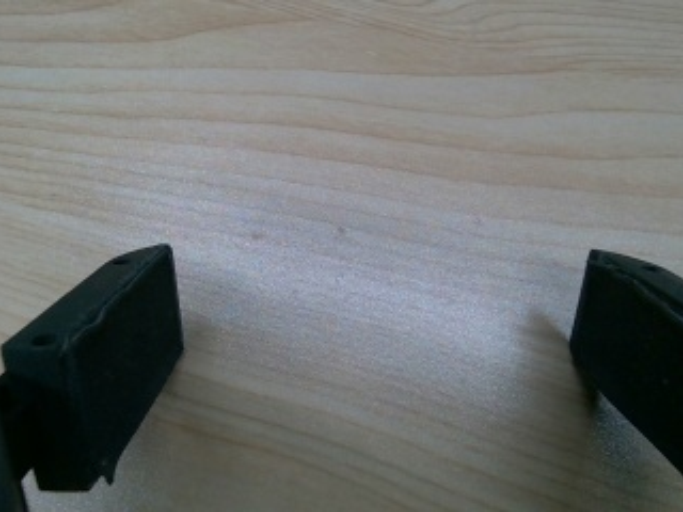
Relative to the camera, the spot at (118, 116) sits at a depth of 128 mm.
Taking depth into account, the spot at (338, 203) and the spot at (385, 397) are 48 mm apart.
Checking the spot at (513, 267) against the spot at (56, 82), the farther from the camera turns out to be the spot at (56, 82).
Depth-wise, of the spot at (385, 397) and the spot at (338, 203), the nearer is the spot at (385, 397).
